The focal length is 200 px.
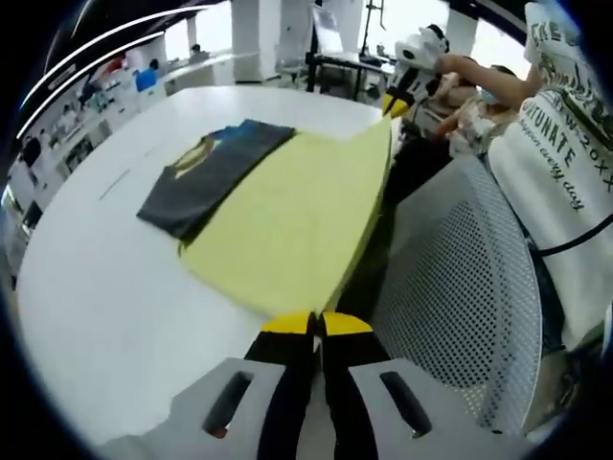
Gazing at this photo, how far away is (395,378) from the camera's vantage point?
0.05 meters

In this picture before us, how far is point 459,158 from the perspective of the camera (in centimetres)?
17.1

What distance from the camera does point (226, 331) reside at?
188mm

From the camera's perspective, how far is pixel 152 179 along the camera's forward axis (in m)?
0.32

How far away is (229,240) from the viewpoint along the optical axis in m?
0.25

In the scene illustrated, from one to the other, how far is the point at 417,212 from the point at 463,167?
7.9cm

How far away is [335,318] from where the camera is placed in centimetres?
10.2

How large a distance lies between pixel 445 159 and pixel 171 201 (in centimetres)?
122.5

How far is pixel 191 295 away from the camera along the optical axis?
0.683ft

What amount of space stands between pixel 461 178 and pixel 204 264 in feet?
1.02

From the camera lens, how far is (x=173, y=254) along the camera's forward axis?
0.23 m

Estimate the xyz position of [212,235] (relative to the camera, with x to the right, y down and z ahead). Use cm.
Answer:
(-14.1, 1.2, 25.4)

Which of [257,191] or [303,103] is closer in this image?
[257,191]

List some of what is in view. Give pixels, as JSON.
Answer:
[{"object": "yellow template sheet", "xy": [287, 216]}]

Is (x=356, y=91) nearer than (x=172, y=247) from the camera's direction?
No

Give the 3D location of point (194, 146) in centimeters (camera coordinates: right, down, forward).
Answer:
(-28.0, -18.7, 38.7)

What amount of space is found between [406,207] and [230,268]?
9.21 inches

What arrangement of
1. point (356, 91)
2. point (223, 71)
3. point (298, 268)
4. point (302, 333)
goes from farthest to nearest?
point (223, 71), point (356, 91), point (298, 268), point (302, 333)
